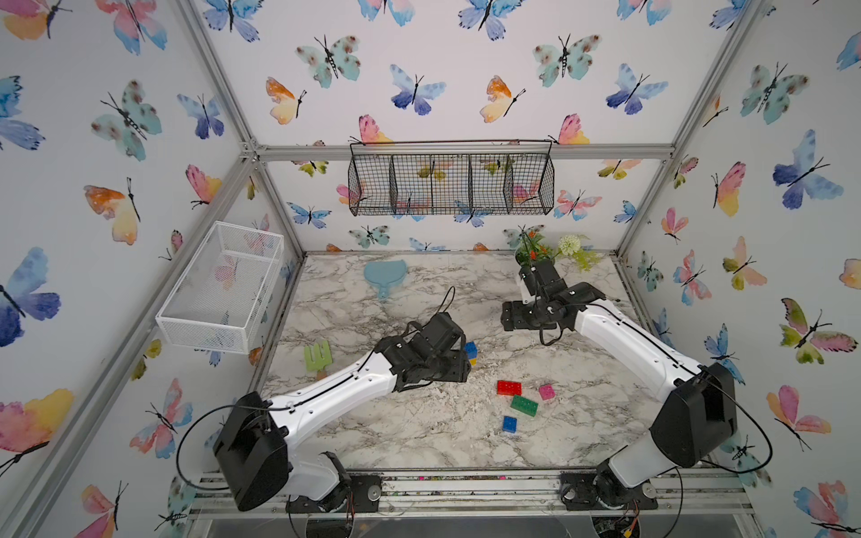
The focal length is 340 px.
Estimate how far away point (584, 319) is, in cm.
56.6
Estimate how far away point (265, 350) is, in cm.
104.2
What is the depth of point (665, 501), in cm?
74.3
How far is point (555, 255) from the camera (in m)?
1.058
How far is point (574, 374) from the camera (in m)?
0.941
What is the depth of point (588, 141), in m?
0.957
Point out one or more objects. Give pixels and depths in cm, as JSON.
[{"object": "pink small lego brick", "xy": [547, 392], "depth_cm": 88.6}, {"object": "green lego brick", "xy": [528, 407], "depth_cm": 86.4}, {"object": "aluminium front rail", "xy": [719, 494], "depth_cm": 75.8}, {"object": "blue small lego brick", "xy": [509, 424], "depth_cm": 83.7}]
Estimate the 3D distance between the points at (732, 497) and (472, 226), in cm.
97.4
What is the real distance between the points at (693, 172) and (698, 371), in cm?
71.1
